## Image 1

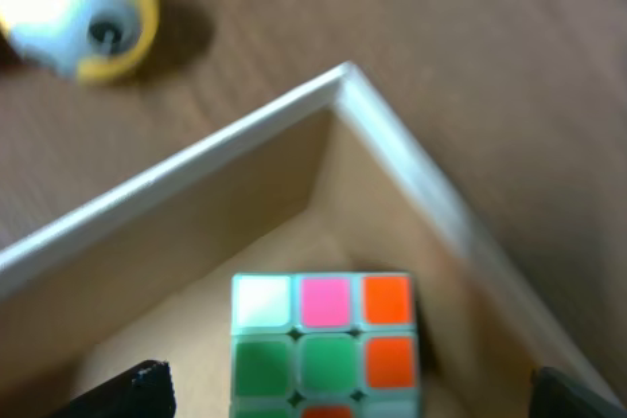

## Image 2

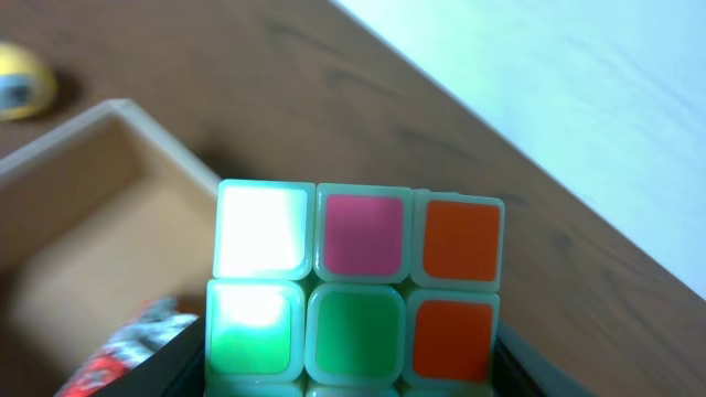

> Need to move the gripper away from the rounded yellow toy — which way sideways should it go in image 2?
Right
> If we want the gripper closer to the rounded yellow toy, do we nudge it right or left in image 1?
Left
